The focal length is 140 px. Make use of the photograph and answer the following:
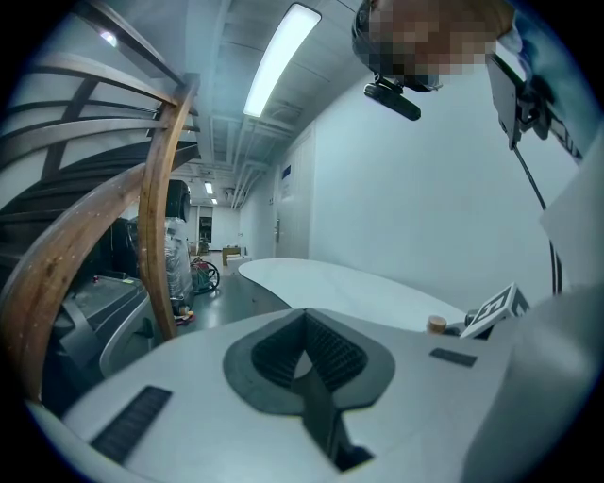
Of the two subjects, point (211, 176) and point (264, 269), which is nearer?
point (264, 269)

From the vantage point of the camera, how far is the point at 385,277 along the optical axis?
63.8cm

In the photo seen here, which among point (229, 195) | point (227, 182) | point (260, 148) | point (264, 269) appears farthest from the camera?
point (229, 195)

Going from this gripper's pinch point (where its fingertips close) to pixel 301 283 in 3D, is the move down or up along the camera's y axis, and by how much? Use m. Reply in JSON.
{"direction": "down", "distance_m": 0.126}

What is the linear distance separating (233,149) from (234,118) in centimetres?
81.3

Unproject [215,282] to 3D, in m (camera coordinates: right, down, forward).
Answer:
(-1.513, 0.731, 2.196)

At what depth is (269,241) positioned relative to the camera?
7.539 feet

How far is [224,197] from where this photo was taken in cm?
412.2

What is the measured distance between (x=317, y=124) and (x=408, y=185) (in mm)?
1105

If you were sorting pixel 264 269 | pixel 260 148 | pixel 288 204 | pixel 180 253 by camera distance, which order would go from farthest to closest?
pixel 260 148
pixel 288 204
pixel 180 253
pixel 264 269

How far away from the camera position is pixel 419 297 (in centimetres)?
40.6

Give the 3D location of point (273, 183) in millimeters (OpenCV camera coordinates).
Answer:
(-479, -926, 2184)

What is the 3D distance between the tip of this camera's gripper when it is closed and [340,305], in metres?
0.347

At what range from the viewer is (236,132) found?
156.1 cm

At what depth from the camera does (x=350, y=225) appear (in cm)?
84.9

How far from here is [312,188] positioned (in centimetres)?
120.0

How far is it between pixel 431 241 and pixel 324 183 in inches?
33.16

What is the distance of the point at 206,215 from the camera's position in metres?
4.279

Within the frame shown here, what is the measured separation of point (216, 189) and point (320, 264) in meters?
4.282

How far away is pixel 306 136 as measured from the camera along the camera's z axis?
130.2 cm

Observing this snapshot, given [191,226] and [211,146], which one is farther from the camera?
[191,226]

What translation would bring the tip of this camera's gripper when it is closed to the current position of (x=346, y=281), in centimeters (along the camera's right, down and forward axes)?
(18.9, 13.1, 49.9)

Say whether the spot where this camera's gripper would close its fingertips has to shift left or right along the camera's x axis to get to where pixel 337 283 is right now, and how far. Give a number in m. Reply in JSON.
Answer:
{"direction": "right", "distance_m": 0.141}

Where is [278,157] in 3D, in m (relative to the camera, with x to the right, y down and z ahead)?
(-0.371, -1.297, 2.004)

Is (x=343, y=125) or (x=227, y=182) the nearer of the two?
(x=343, y=125)

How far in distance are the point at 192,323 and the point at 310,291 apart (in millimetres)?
1445

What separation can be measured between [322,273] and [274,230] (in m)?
1.467
